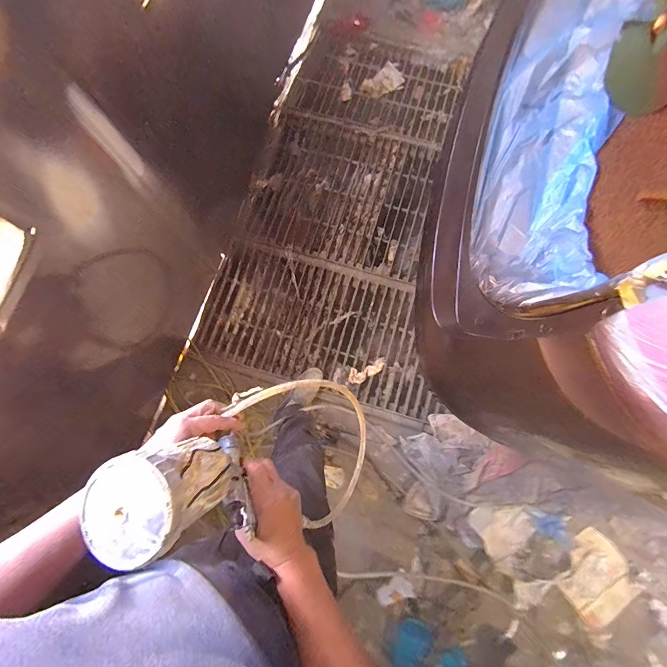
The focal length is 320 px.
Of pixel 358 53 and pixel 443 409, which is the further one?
pixel 358 53

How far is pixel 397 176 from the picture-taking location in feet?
5.038

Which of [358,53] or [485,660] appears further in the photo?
[358,53]

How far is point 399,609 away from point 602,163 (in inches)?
57.89

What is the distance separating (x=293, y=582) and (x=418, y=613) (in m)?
1.010

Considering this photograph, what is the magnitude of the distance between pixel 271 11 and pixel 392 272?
1248 mm

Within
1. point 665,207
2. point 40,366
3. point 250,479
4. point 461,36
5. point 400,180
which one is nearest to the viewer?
point 250,479

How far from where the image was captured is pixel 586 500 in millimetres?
1008

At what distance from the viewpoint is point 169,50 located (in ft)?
3.299

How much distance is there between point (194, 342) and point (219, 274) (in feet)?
1.071

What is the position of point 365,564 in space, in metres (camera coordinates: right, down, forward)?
(0.121, 0.881, 1.223)

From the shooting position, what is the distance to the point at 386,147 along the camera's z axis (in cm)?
156.0

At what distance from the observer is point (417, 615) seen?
1113 mm

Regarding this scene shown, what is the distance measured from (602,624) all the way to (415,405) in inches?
39.77

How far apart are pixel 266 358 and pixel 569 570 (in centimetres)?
142.1

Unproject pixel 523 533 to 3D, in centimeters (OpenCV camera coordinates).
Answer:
(71.1, 74.9, 120.0)

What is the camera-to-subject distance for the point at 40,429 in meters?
0.759

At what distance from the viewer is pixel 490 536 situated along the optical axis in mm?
1189

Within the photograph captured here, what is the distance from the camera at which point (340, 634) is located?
386mm

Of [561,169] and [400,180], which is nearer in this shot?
[561,169]

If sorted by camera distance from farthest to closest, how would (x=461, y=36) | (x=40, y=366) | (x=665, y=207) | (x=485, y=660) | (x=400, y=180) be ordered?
1. (x=461, y=36)
2. (x=400, y=180)
3. (x=485, y=660)
4. (x=40, y=366)
5. (x=665, y=207)

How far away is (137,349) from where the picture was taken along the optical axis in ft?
3.787

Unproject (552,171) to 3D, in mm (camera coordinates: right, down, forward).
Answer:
(530, -392, 774)
